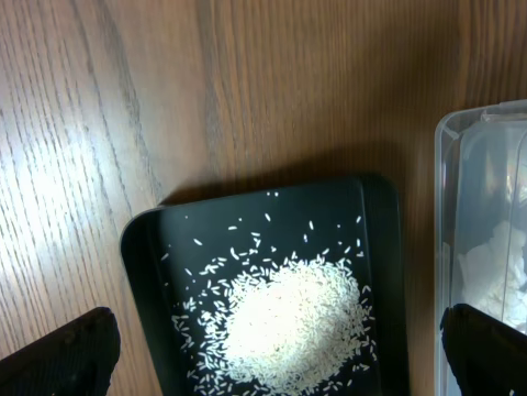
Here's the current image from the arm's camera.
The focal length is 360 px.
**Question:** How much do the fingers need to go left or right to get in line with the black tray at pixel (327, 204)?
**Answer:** Right by 0.04 metres

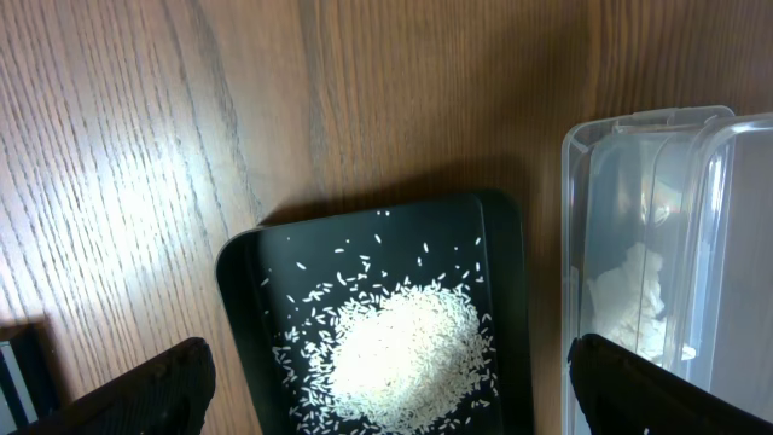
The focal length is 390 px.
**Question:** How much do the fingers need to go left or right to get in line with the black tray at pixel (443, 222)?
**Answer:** Right by 0.04 metres

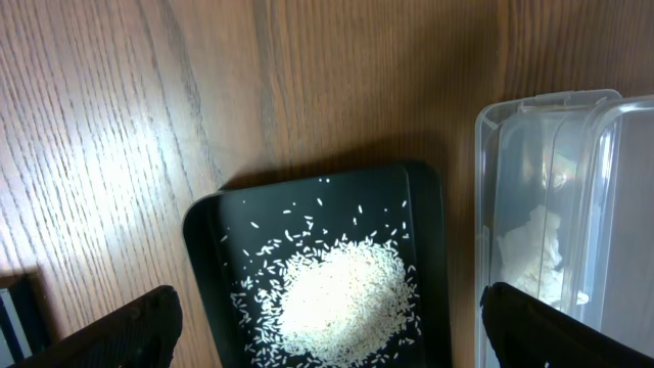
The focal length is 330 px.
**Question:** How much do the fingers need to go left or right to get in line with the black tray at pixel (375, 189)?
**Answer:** Right by 0.04 metres

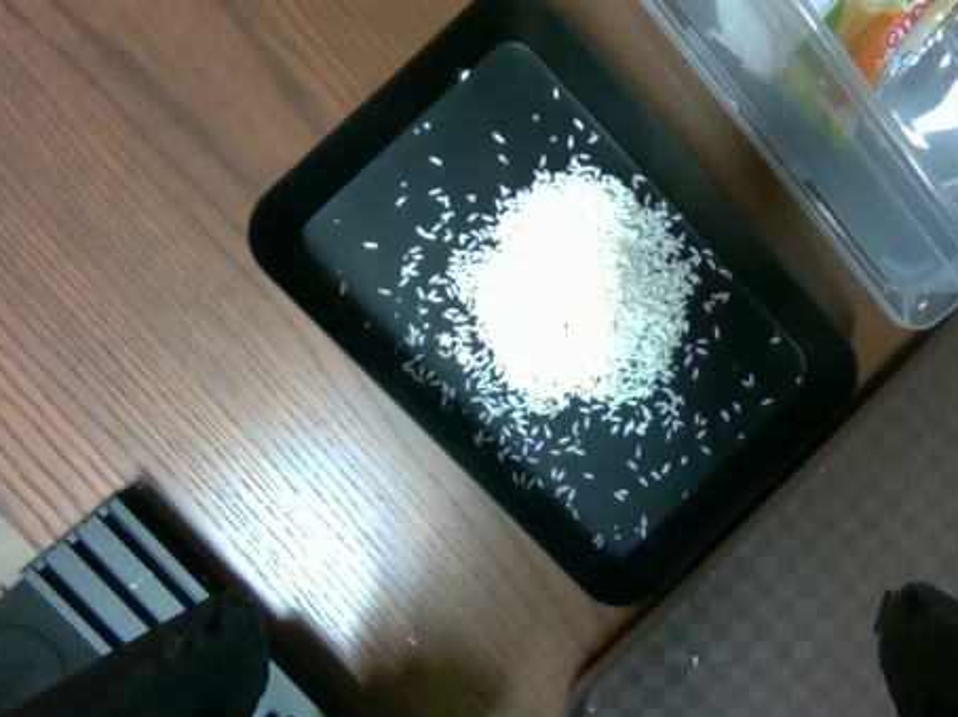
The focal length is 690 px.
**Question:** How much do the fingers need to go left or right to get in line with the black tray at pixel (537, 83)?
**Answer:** Left by 0.02 metres

